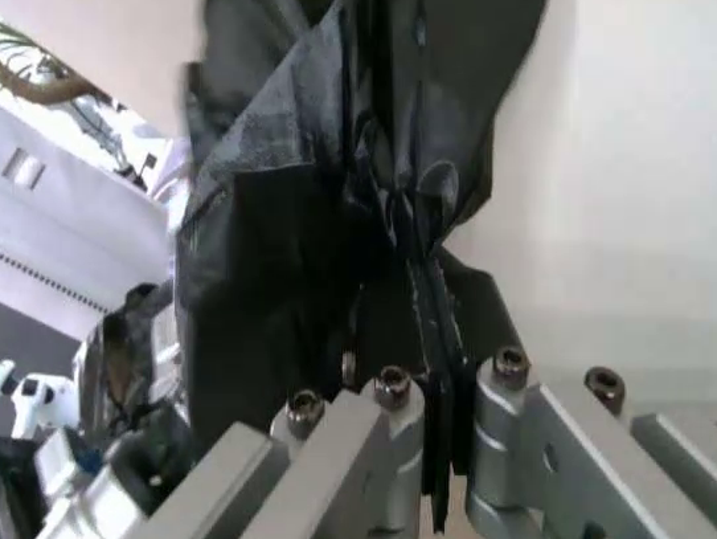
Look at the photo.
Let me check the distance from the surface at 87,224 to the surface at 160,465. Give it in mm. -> Approximately 1464 millimeters
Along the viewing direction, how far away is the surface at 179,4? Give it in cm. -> Approximately 57.1 centimeters
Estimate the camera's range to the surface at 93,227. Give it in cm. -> Approximately 150.5 centimeters
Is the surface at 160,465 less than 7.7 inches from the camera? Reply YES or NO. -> NO
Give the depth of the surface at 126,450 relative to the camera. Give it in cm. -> Approximately 30.3 centimeters
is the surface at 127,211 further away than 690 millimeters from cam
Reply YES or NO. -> YES
